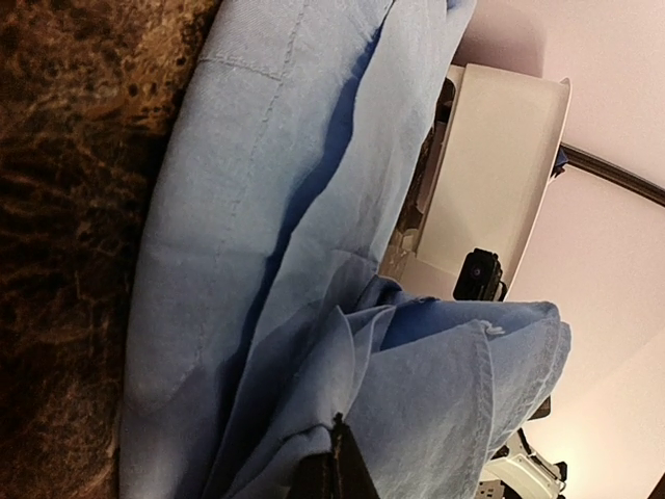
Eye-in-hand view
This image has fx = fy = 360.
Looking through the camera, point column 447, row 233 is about 0.479m away.
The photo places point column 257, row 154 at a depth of 0.084m.
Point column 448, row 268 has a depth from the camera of 0.491m.
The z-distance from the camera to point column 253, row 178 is 0.086m.
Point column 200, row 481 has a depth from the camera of 0.096m.
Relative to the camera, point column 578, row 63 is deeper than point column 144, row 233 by 0.323m.
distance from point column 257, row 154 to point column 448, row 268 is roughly 0.454m
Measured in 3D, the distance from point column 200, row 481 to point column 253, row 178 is 0.098m.
